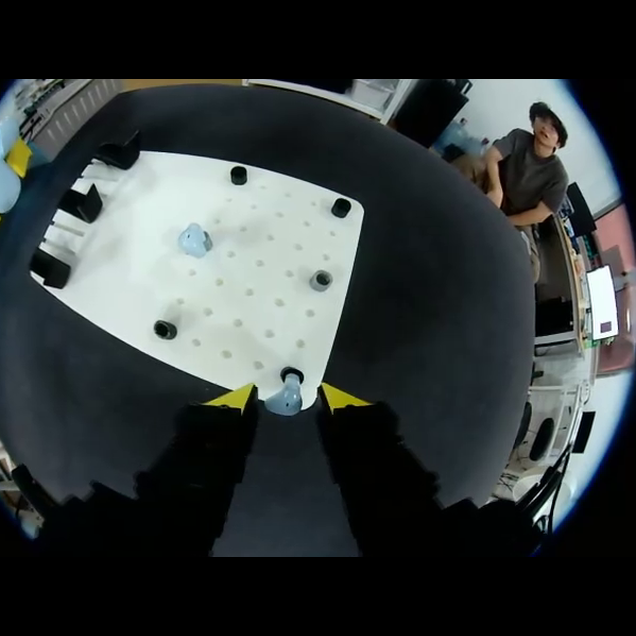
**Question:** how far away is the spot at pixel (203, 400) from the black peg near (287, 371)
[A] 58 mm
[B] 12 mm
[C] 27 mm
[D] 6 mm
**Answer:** [A] 58 mm

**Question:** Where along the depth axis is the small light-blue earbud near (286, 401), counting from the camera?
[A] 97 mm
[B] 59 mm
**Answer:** [A] 97 mm

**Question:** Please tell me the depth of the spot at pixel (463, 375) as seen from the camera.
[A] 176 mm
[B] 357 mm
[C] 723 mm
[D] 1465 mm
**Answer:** [A] 176 mm

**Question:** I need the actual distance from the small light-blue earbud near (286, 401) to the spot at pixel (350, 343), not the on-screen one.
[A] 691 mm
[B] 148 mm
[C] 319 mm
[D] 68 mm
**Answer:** [D] 68 mm

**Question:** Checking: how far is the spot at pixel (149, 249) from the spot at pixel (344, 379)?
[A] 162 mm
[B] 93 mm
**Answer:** [A] 162 mm

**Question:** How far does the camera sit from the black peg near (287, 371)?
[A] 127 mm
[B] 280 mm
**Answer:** [A] 127 mm

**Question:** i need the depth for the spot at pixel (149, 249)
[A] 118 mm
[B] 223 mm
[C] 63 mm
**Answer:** [A] 118 mm

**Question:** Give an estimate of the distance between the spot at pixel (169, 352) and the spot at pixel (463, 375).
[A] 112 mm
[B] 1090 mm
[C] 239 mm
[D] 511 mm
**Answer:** [C] 239 mm

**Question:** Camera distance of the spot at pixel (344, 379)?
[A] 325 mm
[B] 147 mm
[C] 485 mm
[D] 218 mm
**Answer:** [B] 147 mm

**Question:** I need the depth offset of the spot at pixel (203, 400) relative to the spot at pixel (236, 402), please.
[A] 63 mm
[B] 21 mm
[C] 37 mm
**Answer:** [C] 37 mm

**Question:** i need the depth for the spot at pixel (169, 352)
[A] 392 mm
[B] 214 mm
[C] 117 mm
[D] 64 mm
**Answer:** [C] 117 mm

